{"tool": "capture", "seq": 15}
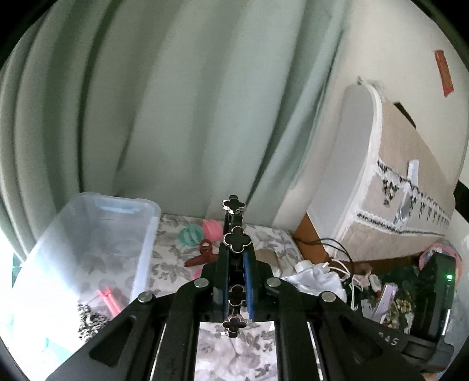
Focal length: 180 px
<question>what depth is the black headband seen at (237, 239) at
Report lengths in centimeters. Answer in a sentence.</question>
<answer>Its depth is about 11.4 cm.</answer>
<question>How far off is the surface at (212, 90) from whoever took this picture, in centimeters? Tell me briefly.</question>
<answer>Estimated at 34.6 cm.</answer>
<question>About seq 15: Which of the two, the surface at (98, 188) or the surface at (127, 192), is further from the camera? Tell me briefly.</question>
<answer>Farther: the surface at (127, 192)</answer>
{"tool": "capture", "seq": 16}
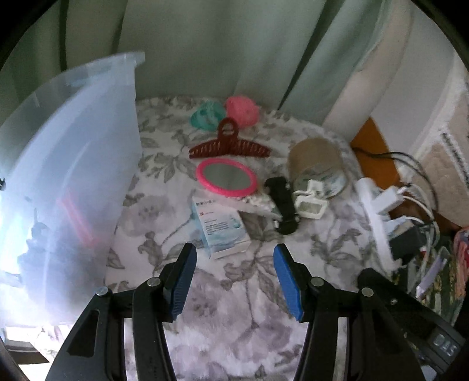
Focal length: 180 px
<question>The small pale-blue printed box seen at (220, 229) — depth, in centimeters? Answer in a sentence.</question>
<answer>The depth is 18.7 cm.</answer>
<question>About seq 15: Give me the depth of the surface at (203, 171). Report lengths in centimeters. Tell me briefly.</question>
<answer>Roughly 46.6 cm from the viewpoint.</answer>
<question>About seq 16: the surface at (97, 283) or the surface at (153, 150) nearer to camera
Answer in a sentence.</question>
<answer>Pretty sure it's the surface at (97, 283).</answer>
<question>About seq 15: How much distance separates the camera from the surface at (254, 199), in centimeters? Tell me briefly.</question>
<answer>Estimated at 54.1 cm.</answer>
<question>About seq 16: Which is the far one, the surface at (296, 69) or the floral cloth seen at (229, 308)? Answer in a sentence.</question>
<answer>I'd go with the surface at (296, 69).</answer>
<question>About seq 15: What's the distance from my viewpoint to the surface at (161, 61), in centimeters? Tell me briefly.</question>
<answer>About 27.6 cm.</answer>
